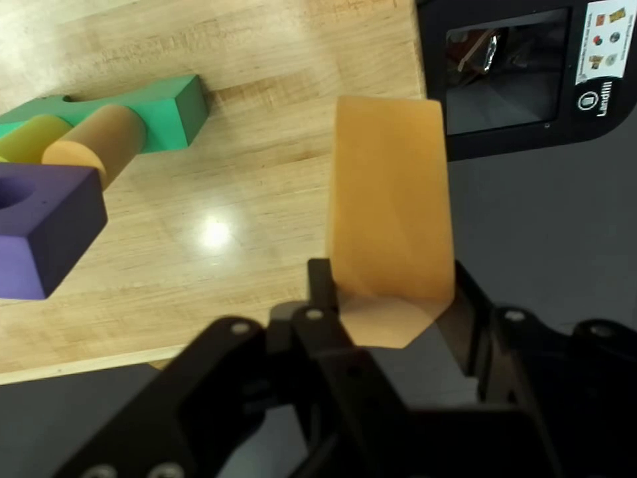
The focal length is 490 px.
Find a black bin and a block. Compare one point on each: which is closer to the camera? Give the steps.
Black bin: pixel (558, 119), depth ≈ 89.5 cm
Block: pixel (391, 192), depth ≈ 16.6 cm
Compare the depths: 16.6 < 89.5
Answer: block
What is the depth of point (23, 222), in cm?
22.5
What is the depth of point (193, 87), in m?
0.388
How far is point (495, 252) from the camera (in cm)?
159.9
